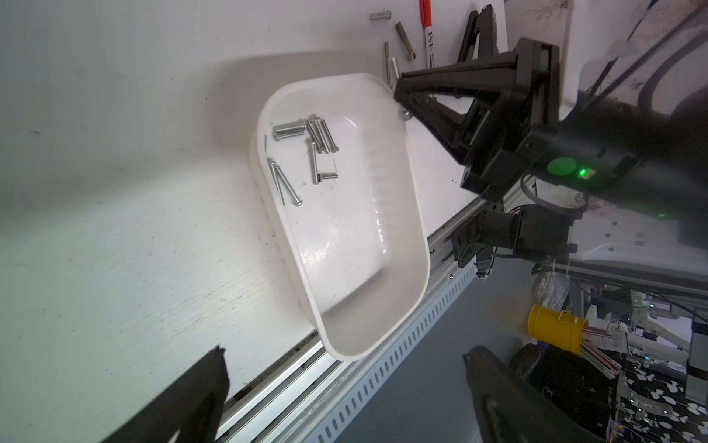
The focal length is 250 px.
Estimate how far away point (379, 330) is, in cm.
26.6
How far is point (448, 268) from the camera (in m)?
0.43
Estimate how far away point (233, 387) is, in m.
0.24
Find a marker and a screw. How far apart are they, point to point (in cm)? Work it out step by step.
Marker: pixel (426, 17), depth: about 35.6 cm
Screw: pixel (298, 202), depth: about 25.7 cm
Gap across the image: about 30.2 cm
Depth gap = 35.6 - 25.7 = 9.9 cm
Distance = sqrt(gap across the image^2 + depth gap^2) = sqrt(30.2^2 + 9.9^2) = 31.8 cm
